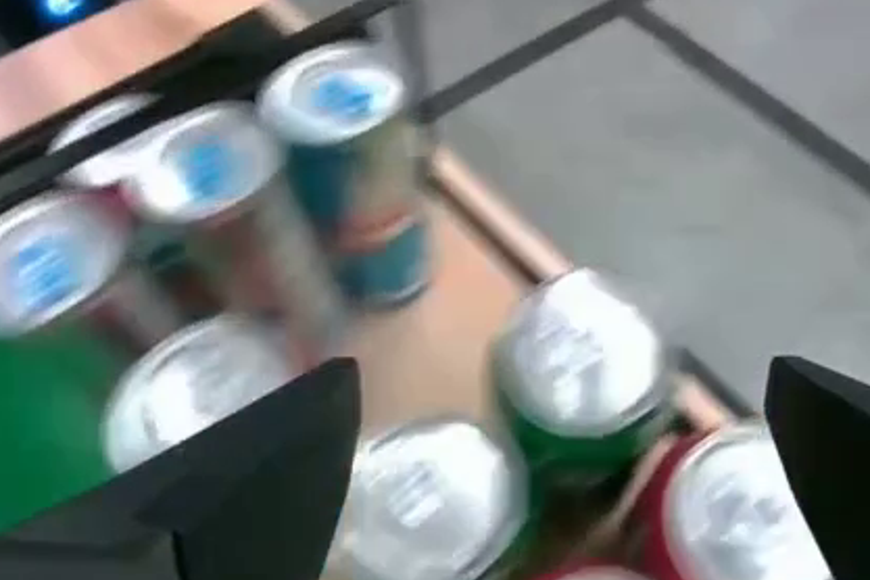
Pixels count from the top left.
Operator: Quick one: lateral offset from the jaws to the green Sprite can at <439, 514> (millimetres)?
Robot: left by 32 mm
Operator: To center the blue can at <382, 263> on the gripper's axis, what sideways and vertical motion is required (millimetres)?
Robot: left by 74 mm and down by 53 mm
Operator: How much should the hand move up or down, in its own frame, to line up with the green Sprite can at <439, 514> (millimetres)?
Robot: down by 77 mm
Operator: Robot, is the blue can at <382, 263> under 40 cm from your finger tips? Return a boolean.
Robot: true
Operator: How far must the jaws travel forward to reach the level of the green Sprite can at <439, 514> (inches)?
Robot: approx. 2.5 in
